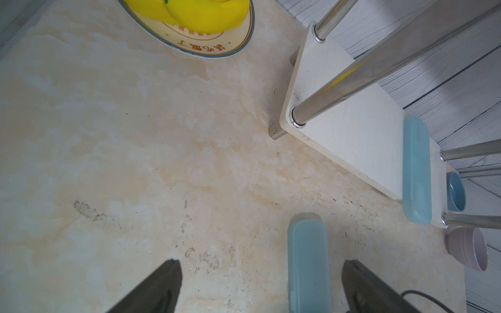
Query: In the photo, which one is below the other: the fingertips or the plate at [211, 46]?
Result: the fingertips
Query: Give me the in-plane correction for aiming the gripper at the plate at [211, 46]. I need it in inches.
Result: 2.6 to the left / 4.7 up
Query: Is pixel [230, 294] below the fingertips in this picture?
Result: yes
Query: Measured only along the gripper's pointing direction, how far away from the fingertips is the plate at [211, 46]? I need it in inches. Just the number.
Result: 9.6
